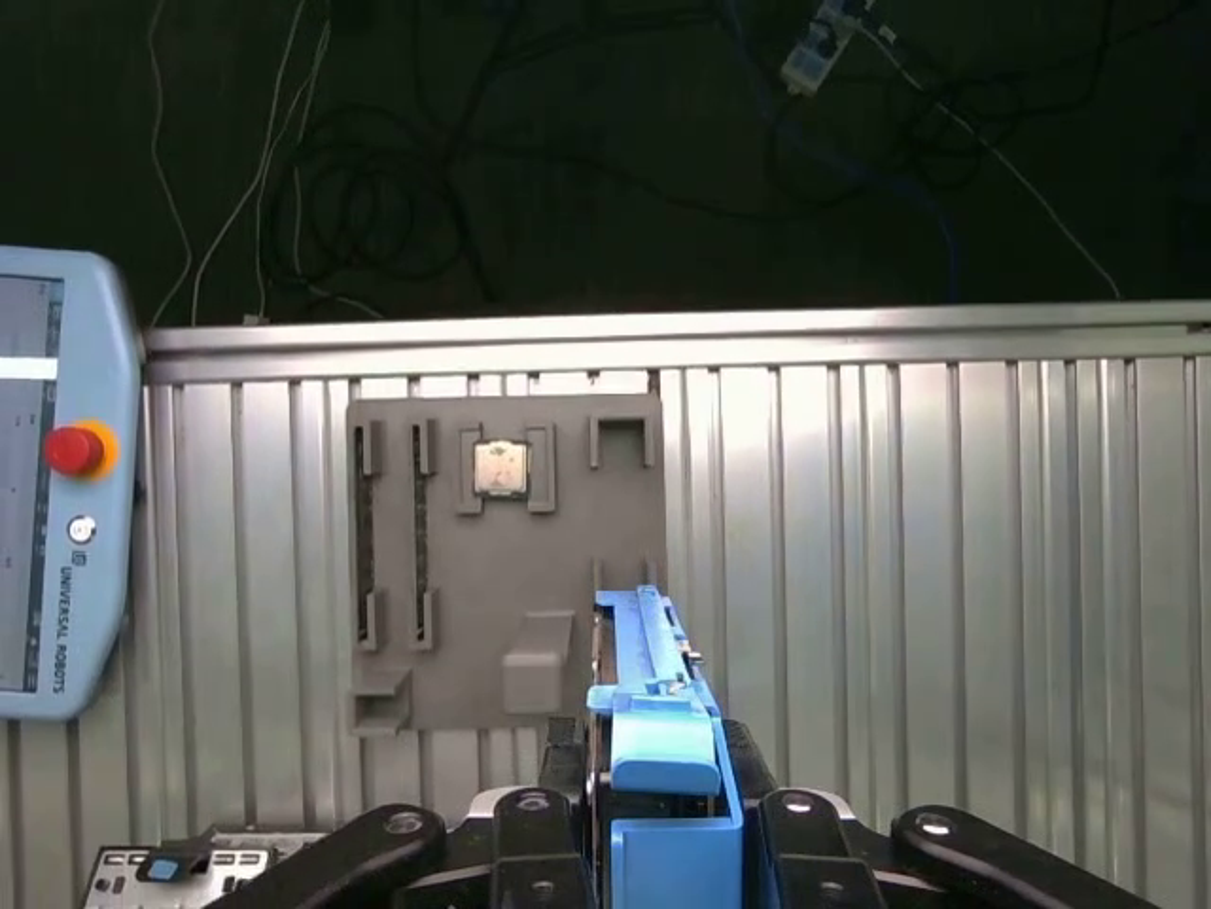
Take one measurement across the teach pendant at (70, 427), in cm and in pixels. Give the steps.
Actual span ~ 28.9 cm
Edges: (70, 252), (70, 716)
Span in pixels = 716 - 252 = 464 px
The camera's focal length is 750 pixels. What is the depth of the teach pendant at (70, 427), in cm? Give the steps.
Depth = focal length * actual span / span in pixels = 750 * 28.9 / 464 = 46.7 cm
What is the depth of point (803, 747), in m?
0.494
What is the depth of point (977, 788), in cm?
49.3
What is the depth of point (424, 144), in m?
1.318
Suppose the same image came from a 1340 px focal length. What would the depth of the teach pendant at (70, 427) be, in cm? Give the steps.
Depth = focal length * actual span / span in pixels = 1340 * 28.9 / 464 = 83.5 cm
